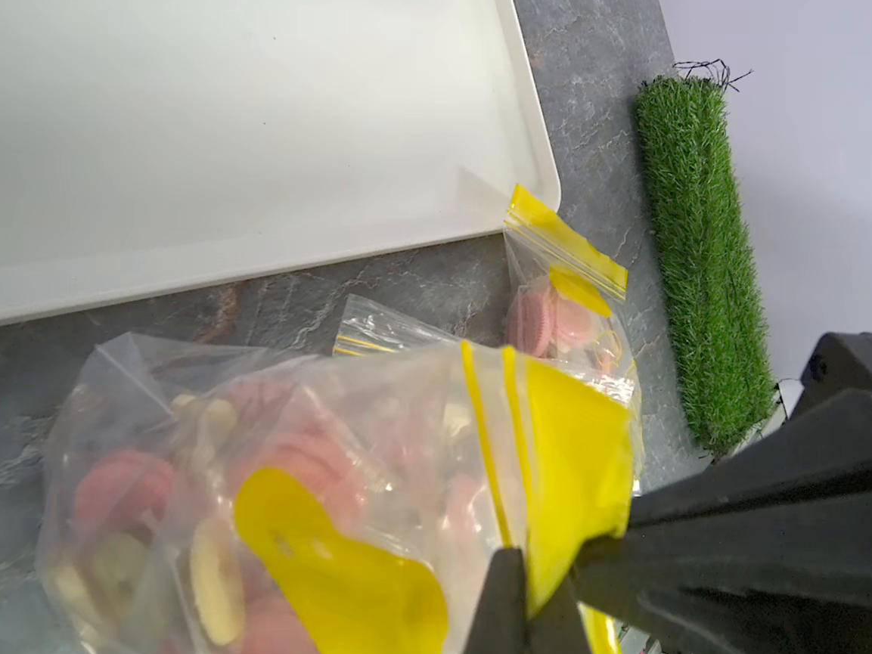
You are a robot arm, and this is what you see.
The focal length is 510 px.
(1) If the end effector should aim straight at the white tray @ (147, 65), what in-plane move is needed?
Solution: left by 156 millimetres, then up by 69 millimetres
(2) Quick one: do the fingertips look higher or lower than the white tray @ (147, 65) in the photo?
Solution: lower
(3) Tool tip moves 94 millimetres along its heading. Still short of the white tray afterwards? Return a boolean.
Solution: true
